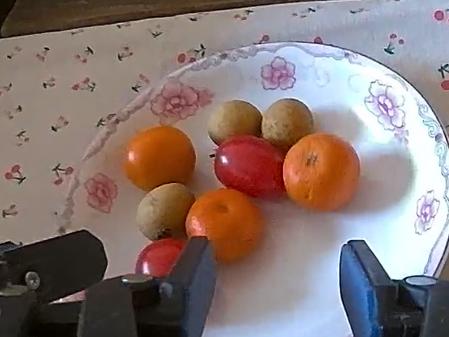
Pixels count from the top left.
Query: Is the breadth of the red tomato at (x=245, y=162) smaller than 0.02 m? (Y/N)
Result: N
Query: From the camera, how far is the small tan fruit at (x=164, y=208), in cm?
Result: ~25.2 cm
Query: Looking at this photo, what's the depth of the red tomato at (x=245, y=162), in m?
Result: ~0.260 m
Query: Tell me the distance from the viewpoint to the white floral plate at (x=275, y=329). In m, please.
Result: ~0.228 m
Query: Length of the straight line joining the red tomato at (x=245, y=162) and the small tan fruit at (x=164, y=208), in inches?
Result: ~1.7 in
